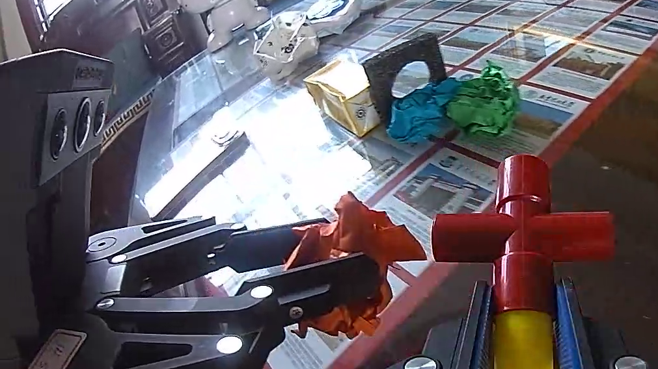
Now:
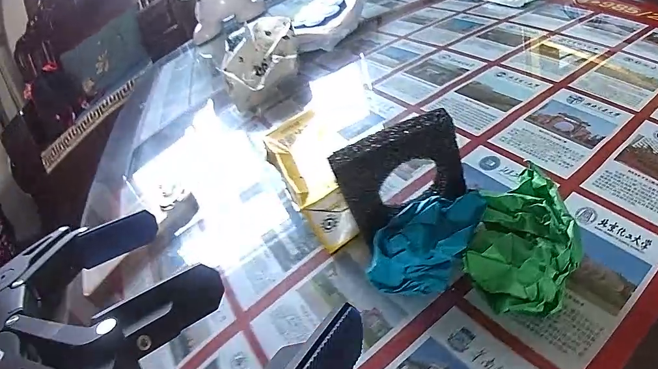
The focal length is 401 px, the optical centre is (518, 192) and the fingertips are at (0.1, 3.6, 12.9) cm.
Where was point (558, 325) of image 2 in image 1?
[510, 147]
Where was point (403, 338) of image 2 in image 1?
[411, 166]
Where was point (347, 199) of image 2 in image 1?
[372, 93]
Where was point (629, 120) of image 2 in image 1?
[565, 45]
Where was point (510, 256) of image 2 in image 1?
[476, 105]
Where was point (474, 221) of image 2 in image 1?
[453, 93]
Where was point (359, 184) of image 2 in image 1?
[380, 80]
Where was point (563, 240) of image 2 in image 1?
[509, 94]
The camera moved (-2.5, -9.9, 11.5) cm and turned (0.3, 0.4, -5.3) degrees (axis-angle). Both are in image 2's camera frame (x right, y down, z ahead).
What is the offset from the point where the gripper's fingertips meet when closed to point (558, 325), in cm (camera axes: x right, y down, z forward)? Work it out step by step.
In image 1: (510, 147)
Lens distortion: small
Corrected for the turn = (510, 147) rotated by (-0.3, -0.4, 5.3) degrees = (511, 148)
Disparity in y = 148 - 325 = -177 px
Pixels from centre = 148 - 192 = -44 px
Depth = (focal length * move down - pixels from centre * move ahead) / disparity = (401 * (-9.9) - (-44) * 11.5) / (-177) = (-3969.9 - (-506)) / (-177) = -3463.9 / (-177) = 19.6 cm
Right of the camera ~ 2.0 cm
Down from the camera ~ 6.7 cm
From the fingertips = (right, down, depth) - fingertips = (2.0, 6.7, 19.6) - (0.1, 3.6, 12.9) = (1.9, 3.1, 6.7) cm
Would closing now pinch that exact spot? no
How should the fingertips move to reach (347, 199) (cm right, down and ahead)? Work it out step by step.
In image 1: (372, 93)
Lens distortion: too large to triangulate
Depth by eye ~ 19.0 cm
Right of the camera ~ -8.7 cm
Down from the camera ~ 0.3 cm
From the fingertips = (right, down, depth) - fingertips = (-8.7, 0.3, 19.0) - (0.1, 3.6, 12.9) = (-8.8, -3.3, 6.1) cm
Would closing now pinch that exact spot? no
